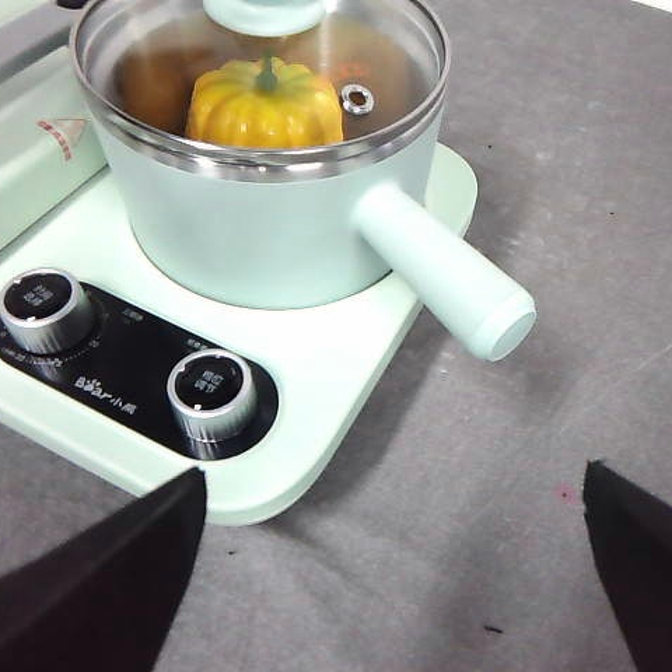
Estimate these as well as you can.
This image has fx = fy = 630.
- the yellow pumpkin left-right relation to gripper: left
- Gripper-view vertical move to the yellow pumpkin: up
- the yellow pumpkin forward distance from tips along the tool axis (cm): 22.6
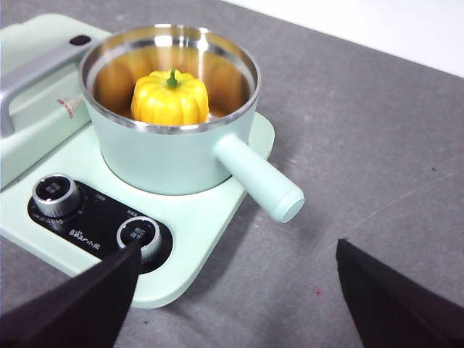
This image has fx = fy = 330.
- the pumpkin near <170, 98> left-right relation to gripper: left
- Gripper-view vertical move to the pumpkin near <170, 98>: up
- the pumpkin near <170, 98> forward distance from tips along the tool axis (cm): 22.3
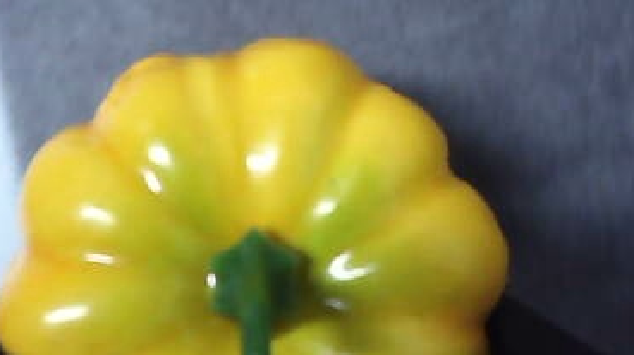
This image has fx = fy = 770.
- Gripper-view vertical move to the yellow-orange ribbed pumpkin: up
